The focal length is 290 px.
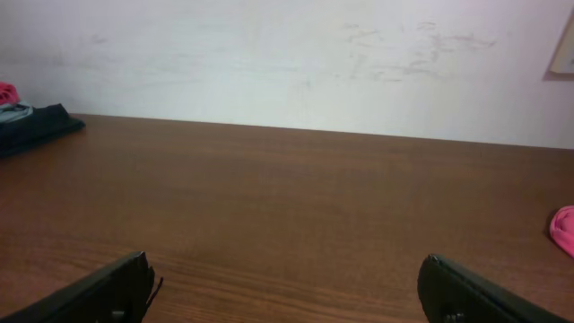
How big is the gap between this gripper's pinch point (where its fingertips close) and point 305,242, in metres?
0.256

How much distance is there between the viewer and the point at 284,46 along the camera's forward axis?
0.563m

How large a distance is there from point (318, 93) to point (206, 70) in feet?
0.790

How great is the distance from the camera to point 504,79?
52.0cm

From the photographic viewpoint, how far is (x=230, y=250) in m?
0.331

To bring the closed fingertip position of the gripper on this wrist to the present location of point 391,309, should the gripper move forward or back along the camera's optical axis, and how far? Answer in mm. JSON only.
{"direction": "forward", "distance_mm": 172}

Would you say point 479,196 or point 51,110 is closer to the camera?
point 479,196

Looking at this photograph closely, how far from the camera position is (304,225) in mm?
367

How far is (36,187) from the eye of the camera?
0.442 m

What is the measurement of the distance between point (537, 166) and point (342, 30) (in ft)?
1.366

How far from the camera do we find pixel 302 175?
471 millimetres

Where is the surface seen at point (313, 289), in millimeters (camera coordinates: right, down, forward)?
(29, 127, 285)

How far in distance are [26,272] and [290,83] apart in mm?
490

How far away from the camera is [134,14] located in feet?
1.912

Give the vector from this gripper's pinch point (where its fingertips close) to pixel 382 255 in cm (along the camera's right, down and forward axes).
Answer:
(11.0, 7.1, 22.9)

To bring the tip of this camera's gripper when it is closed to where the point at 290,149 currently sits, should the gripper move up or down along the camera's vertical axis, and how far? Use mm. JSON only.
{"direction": "up", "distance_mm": 56}

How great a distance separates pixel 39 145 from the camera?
564mm

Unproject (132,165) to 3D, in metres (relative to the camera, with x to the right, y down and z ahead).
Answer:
(-0.262, 0.009, 0.500)

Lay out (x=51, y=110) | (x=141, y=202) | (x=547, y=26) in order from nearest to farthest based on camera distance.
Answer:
(x=141, y=202)
(x=547, y=26)
(x=51, y=110)

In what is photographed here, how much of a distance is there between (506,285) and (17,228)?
56.4 cm

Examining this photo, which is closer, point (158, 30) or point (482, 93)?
point (482, 93)

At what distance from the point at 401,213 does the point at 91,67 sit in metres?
0.711

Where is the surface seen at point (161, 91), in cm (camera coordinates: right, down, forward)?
(-27.7, -15.7, 65.5)

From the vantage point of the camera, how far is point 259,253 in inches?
12.85

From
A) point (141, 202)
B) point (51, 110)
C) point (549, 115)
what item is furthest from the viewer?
point (51, 110)

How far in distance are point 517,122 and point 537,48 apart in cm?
13.4

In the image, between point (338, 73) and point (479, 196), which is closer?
point (479, 196)
